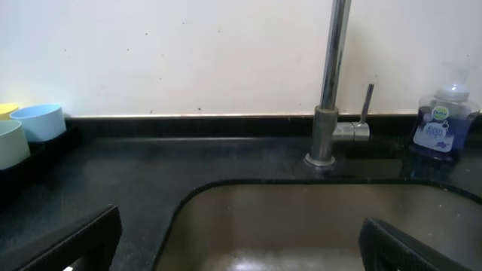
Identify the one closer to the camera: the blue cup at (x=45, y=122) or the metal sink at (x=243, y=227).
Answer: metal sink
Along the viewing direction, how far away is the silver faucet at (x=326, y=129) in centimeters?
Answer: 41.2
